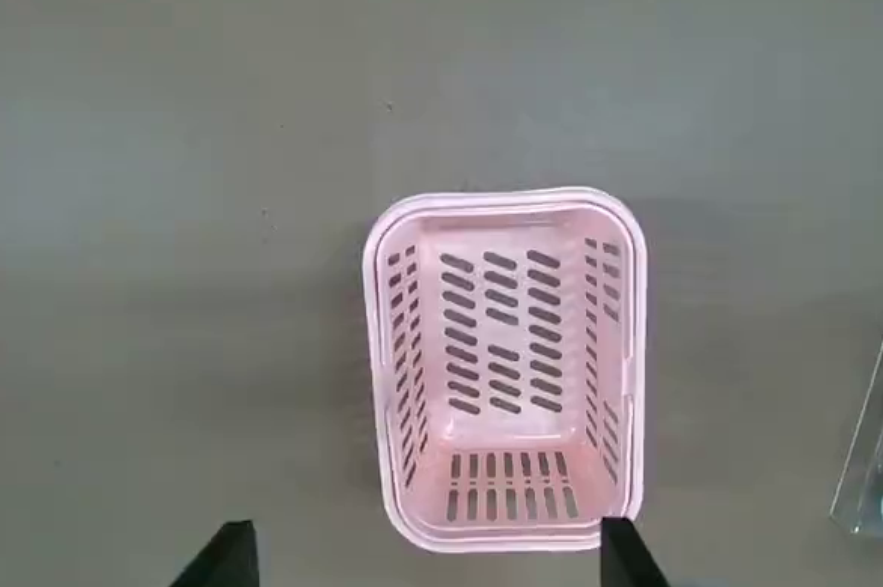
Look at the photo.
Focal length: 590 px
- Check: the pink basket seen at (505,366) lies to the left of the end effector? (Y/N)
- N
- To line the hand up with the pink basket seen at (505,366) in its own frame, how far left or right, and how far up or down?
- You'd move 0.046 m right and 0.042 m down.
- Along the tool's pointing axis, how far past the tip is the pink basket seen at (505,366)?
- 0.422 m ahead.
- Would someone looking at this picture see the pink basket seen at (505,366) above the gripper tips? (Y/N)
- Y.
